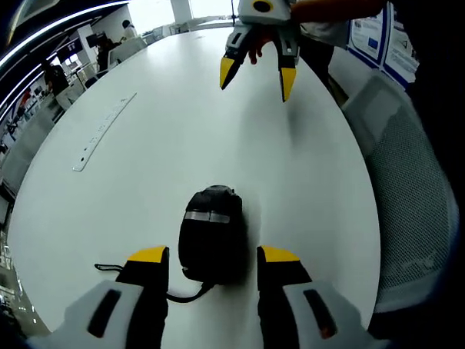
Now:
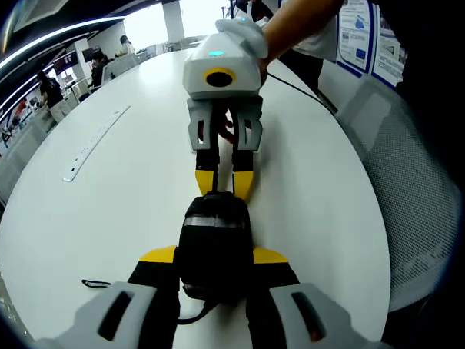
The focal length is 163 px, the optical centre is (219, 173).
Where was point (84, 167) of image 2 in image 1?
[93, 157]
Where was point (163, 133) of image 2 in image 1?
[170, 120]
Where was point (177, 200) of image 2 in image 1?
[182, 188]
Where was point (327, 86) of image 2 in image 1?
[337, 73]
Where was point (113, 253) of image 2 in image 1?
[123, 239]
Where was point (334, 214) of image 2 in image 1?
[333, 208]
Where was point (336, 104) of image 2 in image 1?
[346, 91]
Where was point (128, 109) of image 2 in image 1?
[135, 95]
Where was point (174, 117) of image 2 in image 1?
[181, 104]
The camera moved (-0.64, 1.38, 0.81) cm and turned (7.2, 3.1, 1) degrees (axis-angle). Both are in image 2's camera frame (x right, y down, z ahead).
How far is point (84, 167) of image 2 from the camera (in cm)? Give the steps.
Match in image 1: (93, 157)
Lens distortion: too large to triangulate
Depth by eye ≈ 25.7 cm
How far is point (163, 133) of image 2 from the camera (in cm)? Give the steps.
Match in image 1: (170, 120)
Lens distortion: small
Corrected for the turn = (170, 120) rotated by (-7.2, -3.1, -1) degrees = (161, 142)
Shift in y = 142 - 133 = 9 px, too small to triangulate
Depth by eye ≈ 29.7 cm
